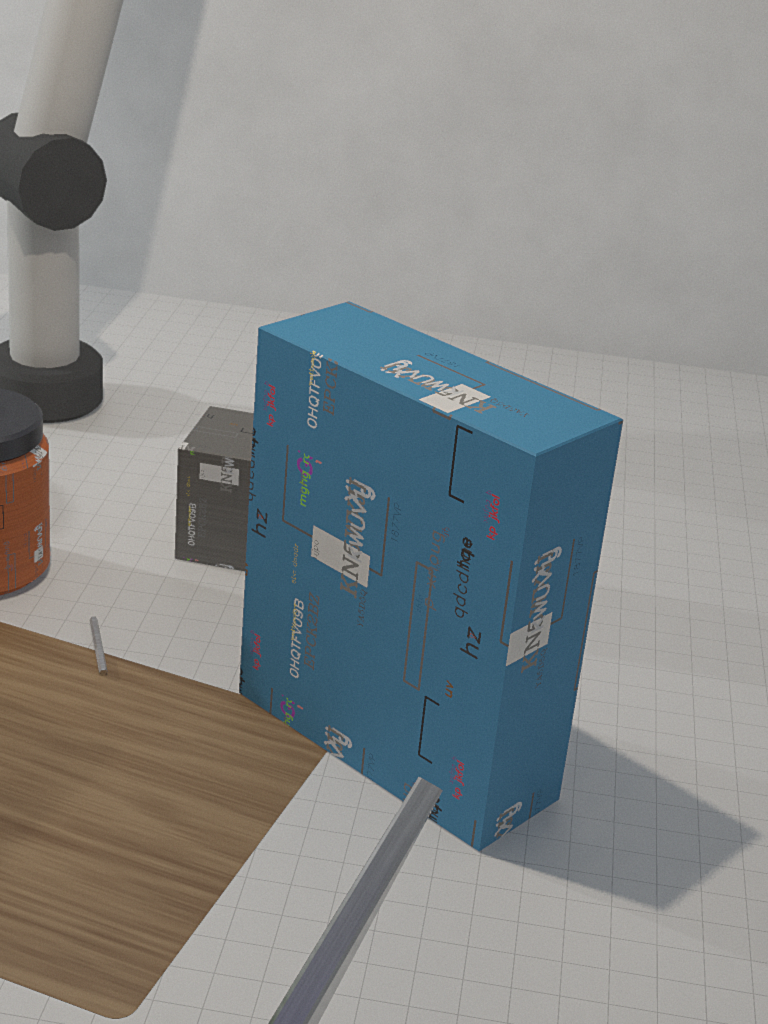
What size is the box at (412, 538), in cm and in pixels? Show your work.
True size: about 21.3 cm
Edges: (372, 780), (446, 343)
Apparent size = sqrt((446 - 372)^2 + (780 - 343)^2) = 443 px
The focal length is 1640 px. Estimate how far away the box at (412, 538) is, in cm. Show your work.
Depth = focal length * true size / apparent size = 1640 * 21.3 / 443 = 78.9 cm
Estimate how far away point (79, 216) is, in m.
1.054
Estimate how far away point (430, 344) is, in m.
0.749
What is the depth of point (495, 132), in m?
1.236
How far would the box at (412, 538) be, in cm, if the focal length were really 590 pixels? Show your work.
Depth = focal length * true size / apparent size = 590 * 21.3 / 443 = 28.4 cm
